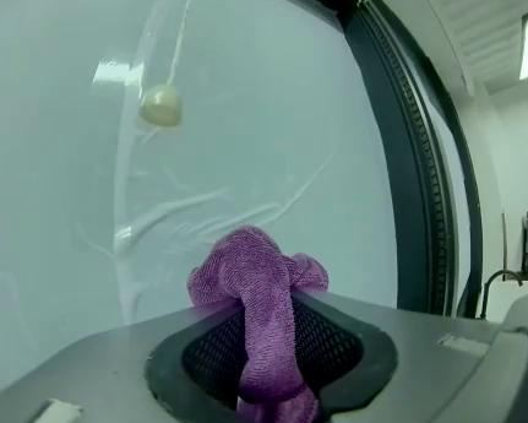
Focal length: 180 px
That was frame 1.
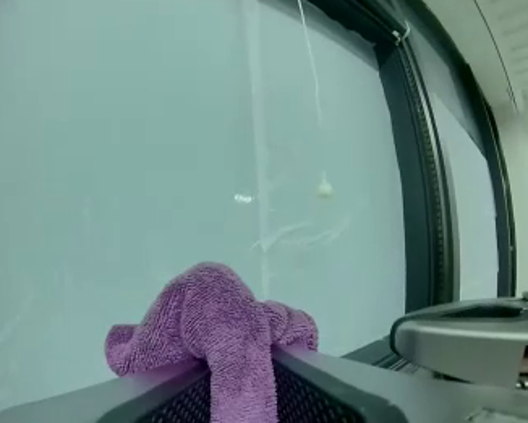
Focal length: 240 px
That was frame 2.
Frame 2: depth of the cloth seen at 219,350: 3.4 inches
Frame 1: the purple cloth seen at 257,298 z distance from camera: 3.7 inches
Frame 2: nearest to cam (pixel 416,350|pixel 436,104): Pixel 416,350
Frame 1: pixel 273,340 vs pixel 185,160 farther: Pixel 185,160
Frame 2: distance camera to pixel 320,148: 15.6 inches
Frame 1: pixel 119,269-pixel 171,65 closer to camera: Pixel 119,269
